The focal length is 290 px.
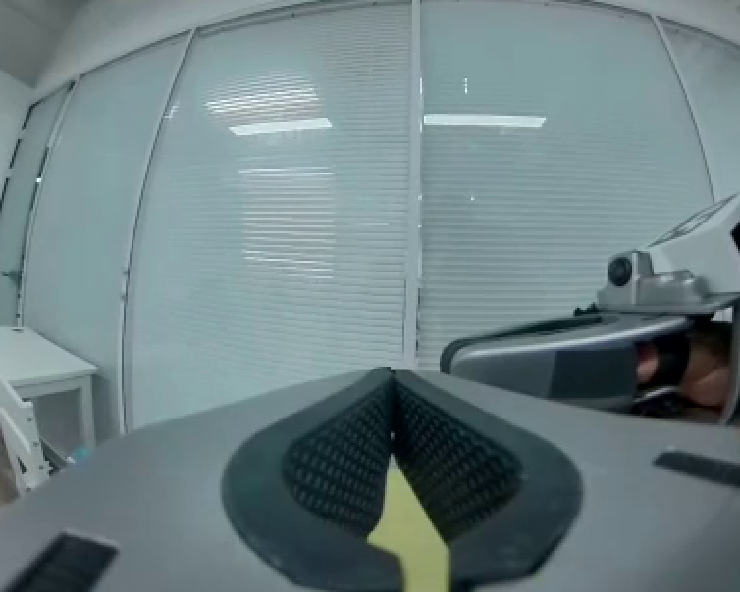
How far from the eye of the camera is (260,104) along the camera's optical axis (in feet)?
3.05

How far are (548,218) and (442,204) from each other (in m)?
0.33

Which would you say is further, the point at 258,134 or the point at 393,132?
the point at 258,134

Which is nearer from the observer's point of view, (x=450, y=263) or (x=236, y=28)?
(x=450, y=263)

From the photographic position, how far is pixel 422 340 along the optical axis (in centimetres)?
85.2

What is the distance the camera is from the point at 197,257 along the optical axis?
989 mm

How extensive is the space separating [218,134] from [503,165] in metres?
1.05

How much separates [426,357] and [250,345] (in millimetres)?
560

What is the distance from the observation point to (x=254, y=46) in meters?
0.93

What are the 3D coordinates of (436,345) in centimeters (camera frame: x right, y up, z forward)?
(18.7, -14.6, 84.4)

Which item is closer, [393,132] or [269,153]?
[393,132]

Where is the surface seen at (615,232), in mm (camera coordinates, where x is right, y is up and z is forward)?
(757, 159, 730)

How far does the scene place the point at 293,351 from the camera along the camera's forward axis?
930 mm

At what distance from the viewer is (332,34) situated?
86.7 cm

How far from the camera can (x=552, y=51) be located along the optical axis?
0.72m

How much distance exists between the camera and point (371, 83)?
2.780 feet

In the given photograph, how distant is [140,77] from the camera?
3.452ft

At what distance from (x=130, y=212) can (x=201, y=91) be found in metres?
0.61

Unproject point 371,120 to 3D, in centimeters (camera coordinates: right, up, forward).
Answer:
(0.1, 57.2, 85.3)

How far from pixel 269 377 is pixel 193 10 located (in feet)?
6.04

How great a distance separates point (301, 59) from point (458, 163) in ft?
2.47
